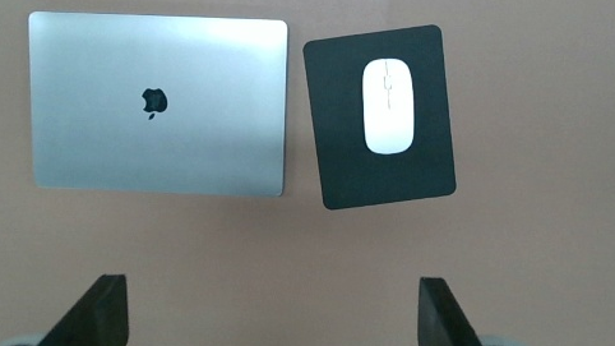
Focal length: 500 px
Where is the white mouse at column 387, row 77 vertically relative to where my hand is pointing, in the wrist camera image? Measure in centimetres. Roughly is fine. Digits only. Positive means up. Answer: 5
Looking at the gripper, is the white mouse at column 387, row 77 off to its left or its right? Answer: right
How far forward must the end effector still travel before its fingertips draw level with the white mouse at column 387, row 77? Measure in centimetres. Roughly is fine. Digits only. Answer: 43
